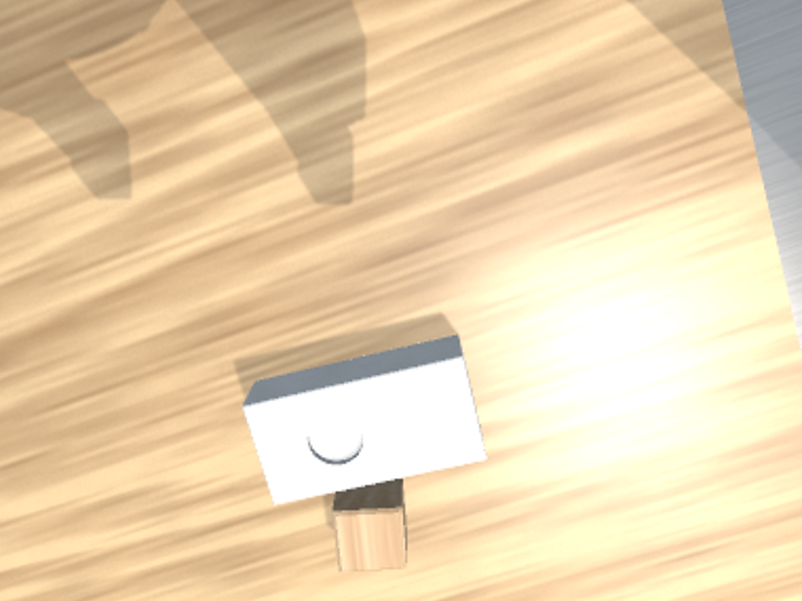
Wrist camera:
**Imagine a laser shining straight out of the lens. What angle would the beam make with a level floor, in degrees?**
roughly 76 degrees

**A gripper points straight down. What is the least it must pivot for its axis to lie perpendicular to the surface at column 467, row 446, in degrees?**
roughly 0 degrees

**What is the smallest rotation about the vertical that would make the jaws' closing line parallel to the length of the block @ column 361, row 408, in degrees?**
roughly 15 degrees

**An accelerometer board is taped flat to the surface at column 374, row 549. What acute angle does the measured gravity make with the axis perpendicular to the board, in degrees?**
roughly 0 degrees

